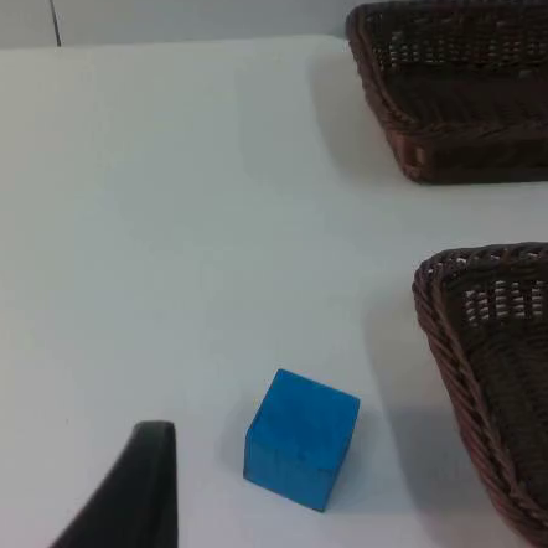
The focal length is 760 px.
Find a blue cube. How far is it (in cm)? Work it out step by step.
Position in the image: (299, 435)
Opposite edges: (277, 492), (319, 383)
Apparent size = sqrt((319 - 277)^2 + (492 - 383)^2) = 117 px
Real size ≈ 6.5 cm
Distance from the camera = focal length * real size / apparent size = 760 * 6.5 / 117 = 42.2 cm
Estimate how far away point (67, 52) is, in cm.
75.5
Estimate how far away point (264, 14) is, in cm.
74.9
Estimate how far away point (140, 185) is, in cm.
61.7
